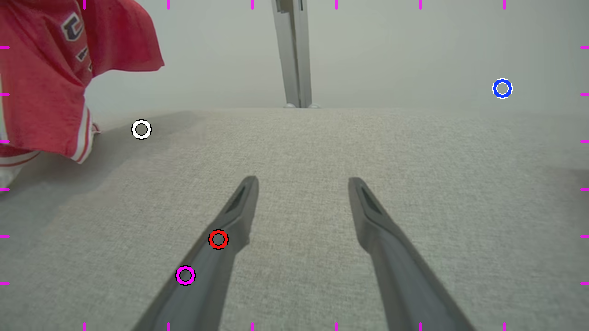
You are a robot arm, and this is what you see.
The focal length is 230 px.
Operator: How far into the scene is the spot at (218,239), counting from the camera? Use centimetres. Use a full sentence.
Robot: The spot at (218,239) has a depth from the camera of 7.2cm.
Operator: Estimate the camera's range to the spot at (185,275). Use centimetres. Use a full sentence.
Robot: In camera coordinates, the spot at (185,275) has a depth of 6.1cm.
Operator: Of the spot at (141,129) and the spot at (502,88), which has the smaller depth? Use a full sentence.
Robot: In the comparison between the spot at (141,129) and the spot at (502,88), the closer to the camera is the spot at (141,129).
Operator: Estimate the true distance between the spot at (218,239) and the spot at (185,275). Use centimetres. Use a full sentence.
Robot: The 3D distance between the spot at (218,239) and the spot at (185,275) comes to 1.4cm.
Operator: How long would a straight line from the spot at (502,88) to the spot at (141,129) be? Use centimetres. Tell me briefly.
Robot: The spot at (502,88) and the spot at (141,129) are 76.2cm apart.
